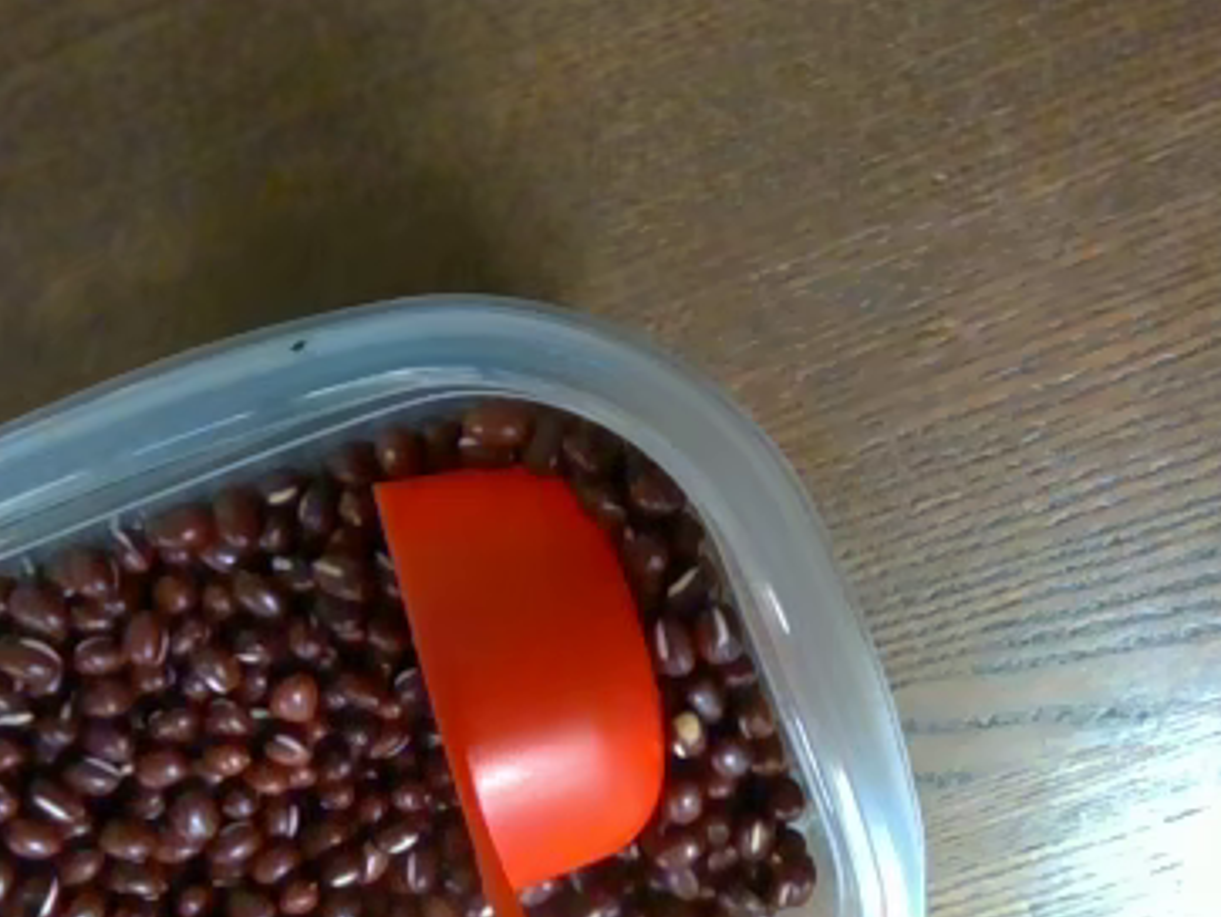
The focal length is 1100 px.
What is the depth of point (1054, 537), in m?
0.19
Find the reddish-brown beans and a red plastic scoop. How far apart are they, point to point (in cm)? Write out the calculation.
Reddish-brown beans: at (129, 837), depth ≈ 15.3 cm
Red plastic scoop: at (524, 702), depth ≈ 13.9 cm
Offset in the image plane ≈ 6.1 cm
Depth offset = 15.3 - 13.9 = 1.4 cm
Distance = √(offset in the image plane² + depth offset²) = √(6.1² + 1.4²) = 6.3 cm
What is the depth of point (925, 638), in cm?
19.9
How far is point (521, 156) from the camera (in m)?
0.18
